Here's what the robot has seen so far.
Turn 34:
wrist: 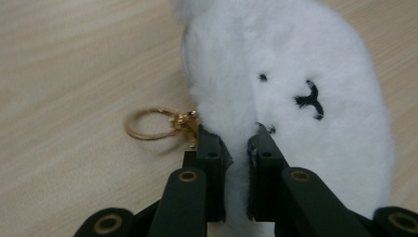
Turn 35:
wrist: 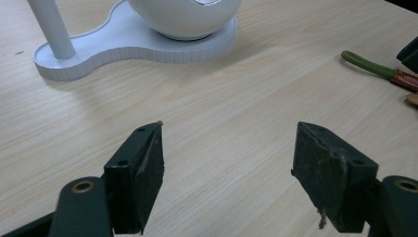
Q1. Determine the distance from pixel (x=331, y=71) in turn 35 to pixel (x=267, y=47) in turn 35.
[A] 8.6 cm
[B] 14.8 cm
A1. [A]

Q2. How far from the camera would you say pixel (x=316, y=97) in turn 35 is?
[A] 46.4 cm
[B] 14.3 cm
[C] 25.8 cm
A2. [C]

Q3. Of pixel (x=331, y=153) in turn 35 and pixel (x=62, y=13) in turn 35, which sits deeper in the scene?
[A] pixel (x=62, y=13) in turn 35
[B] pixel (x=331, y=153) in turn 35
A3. [A]

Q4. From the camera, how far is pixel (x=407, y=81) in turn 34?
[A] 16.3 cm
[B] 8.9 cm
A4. [A]

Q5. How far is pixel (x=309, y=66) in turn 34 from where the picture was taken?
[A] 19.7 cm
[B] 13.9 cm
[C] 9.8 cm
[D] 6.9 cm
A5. [B]

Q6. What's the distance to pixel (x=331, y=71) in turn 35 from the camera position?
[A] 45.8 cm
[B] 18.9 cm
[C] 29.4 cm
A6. [C]

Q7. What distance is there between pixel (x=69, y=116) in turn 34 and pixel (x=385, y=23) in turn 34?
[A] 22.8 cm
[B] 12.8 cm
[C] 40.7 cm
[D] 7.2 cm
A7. [A]

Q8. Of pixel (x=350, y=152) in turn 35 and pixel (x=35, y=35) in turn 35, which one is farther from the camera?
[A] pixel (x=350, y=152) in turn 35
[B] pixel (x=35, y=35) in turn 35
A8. [B]

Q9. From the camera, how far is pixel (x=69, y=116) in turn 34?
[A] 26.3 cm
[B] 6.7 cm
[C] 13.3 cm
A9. [C]

